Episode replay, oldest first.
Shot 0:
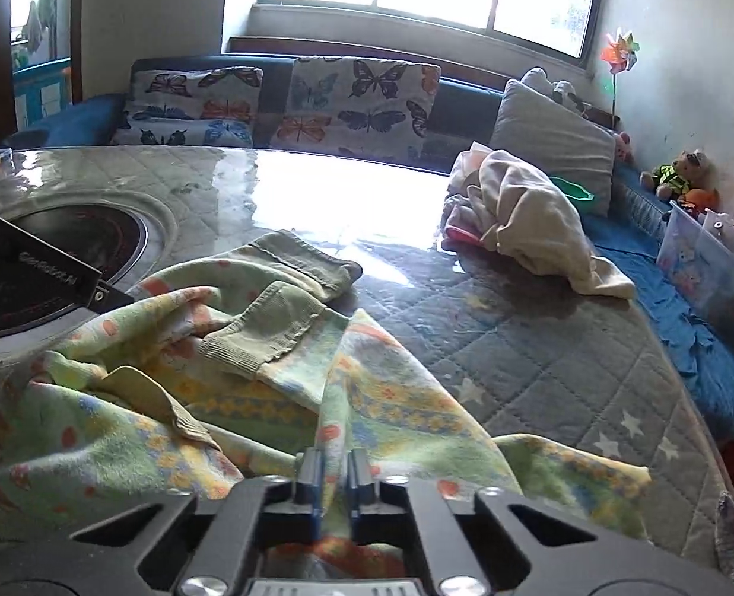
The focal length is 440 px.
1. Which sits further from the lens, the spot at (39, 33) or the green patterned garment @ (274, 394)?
the spot at (39, 33)
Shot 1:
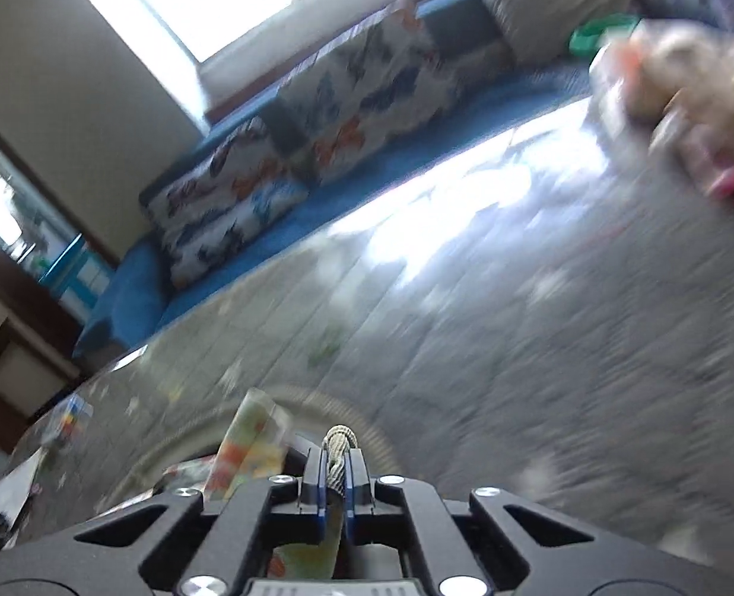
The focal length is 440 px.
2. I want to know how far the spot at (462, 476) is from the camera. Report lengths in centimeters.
approx. 18 cm
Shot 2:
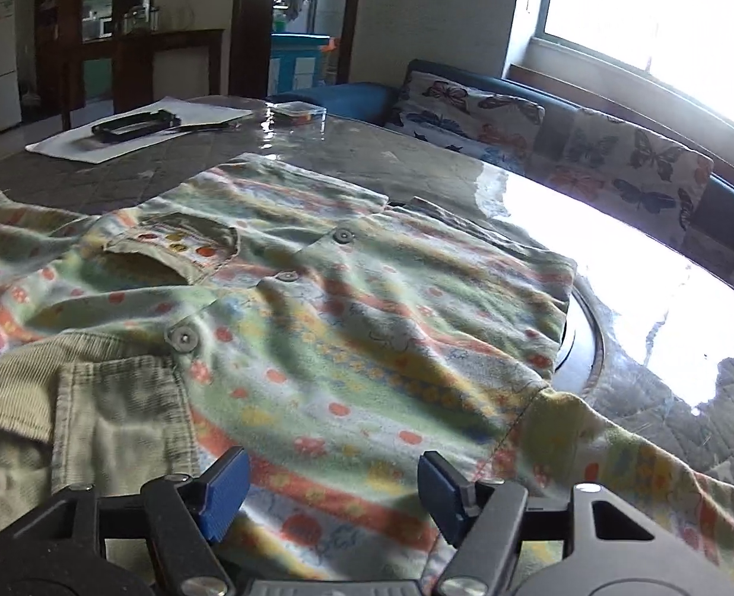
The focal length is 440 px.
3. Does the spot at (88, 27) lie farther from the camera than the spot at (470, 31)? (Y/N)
Y
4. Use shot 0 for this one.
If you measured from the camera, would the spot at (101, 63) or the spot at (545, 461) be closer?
the spot at (545, 461)
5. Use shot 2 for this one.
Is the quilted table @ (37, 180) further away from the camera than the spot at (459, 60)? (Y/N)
N
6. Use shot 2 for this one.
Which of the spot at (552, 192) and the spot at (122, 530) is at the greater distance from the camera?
the spot at (552, 192)
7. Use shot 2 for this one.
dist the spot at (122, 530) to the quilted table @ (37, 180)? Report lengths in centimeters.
approx. 46 cm
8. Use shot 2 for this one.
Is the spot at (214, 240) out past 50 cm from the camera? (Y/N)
N
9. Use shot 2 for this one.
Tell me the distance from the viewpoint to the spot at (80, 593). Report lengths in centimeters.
approx. 4 cm
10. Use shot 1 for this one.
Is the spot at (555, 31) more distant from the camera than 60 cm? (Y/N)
Y
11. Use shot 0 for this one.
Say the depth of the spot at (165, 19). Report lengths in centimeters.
approx. 165 cm
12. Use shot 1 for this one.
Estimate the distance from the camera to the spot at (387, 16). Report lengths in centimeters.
approx. 139 cm
